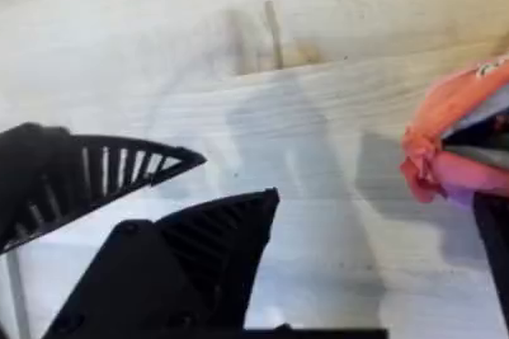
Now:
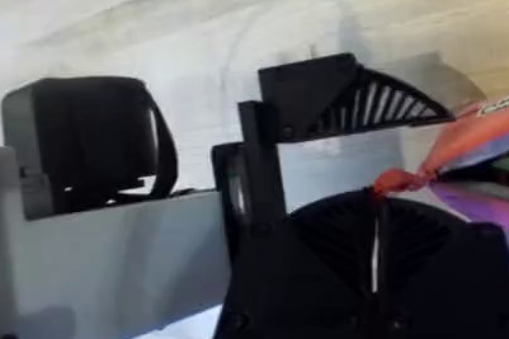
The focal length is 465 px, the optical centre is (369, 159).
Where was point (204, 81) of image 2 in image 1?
[139, 42]
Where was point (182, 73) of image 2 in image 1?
[111, 30]
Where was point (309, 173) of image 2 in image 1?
[265, 153]
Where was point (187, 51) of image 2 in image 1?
[116, 4]
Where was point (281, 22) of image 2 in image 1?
out of view
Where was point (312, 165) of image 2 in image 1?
[270, 144]
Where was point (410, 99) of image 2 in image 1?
moved
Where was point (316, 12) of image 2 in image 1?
out of view
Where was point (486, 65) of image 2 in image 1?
[477, 32]
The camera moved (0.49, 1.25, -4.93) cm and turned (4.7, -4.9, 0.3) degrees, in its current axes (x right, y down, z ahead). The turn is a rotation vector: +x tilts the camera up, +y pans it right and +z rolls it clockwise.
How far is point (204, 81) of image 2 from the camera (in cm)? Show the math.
Same point in image 1: (139, 42)
Lens distortion: small
With the camera's turn undone = (139, 42) rotated by (-4.7, 4.9, -0.3) degrees = (189, 86)
Disparity in x = 189 − 204 = -15 px
Pixels from centre = 189 − 369 = -180 px
Depth = (focal length × move right − pixels from centre × move ahead) ÷ disparity = (465 × 0.49 − (-180) × (-4.93)) ÷ (-15) = (227.85 − 887.4) ÷ (-15) = -659.55 ÷ (-15) = 44.0 cm
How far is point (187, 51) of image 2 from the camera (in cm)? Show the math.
Same point in image 1: (116, 4)
Lens distortion: small
With the camera's turn undone = (116, 4) rotated by (-4.7, 4.9, -0.3) degrees = (170, 52)
Disparity in x = 170 − 187 = -17 px
Pixels from centre = 170 − 369 = -199 px
Depth = (focal length × move right − pixels from centre × move ahead) ÷ disparity = (465 × 0.49 − (-199) × (-4.93)) ÷ (-17) = (227.85 − 981.07) ÷ (-17) = -753.22 ÷ (-17) = 44.3 cm
